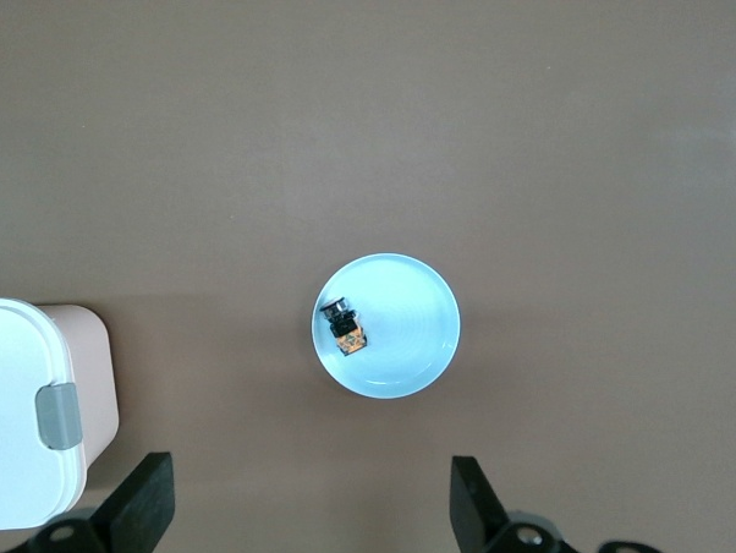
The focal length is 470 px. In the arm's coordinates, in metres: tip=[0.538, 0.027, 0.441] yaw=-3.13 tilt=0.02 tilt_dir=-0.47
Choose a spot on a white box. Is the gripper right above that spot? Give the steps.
White box: pixel (3, 404)
Spot straight below the gripper: (343, 308)
Offset right in the picture ~ -0.331 m
Offset up in the picture ~ -0.073 m
Picture right, in the arm's axes = (cos(yaw), sin(yaw)) = (cos(-3.13), sin(-3.13)) = (-1.000, -0.012)
Picture up, in the arm's axes = (-sin(yaw), cos(yaw)) = (0.012, -1.000)
Move = offset right * picture right + offset up * picture up = -0.331 * (-1.000, -0.012) + (-0.073) * (0.012, -1.000) = (0.330, 0.077) m
New position = tip + move = (0.538, 0.027) + (0.330, 0.077) = (0.868, 0.104) m
Distance to move = sqrt(0.330**2 + 0.077**2) = 0.339 m
Lined up (within 0.02 m)? 0.339 >= 0.02, so no
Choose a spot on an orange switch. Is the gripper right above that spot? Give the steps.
Orange switch: pixel (346, 329)
Spot straight below the gripper: (343, 308)
Offset right in the picture ~ 0.005 m
Offset up in the picture ~ -0.025 m
Picture right, in the arm's axes = (cos(yaw), sin(yaw)) = (cos(-3.13), sin(-3.13)) = (-1.000, -0.012)
Picture up, in the arm's axes = (-sin(yaw), cos(yaw)) = (0.012, -1.000)
Move = offset right * picture right + offset up * picture up = 0.005 * (-1.000, -0.012) + (-0.025) * (0.012, -1.000) = (-0.005, 0.025) m
New position = tip + move = (0.538, 0.027) + (-0.005, 0.025) = (0.533, 0.052) m
Distance to move = sqrt((-0.005)**2 + 0.025**2) = 0.025 m
Lined up (within 0.02 m)? 0.025 >= 0.02, so no
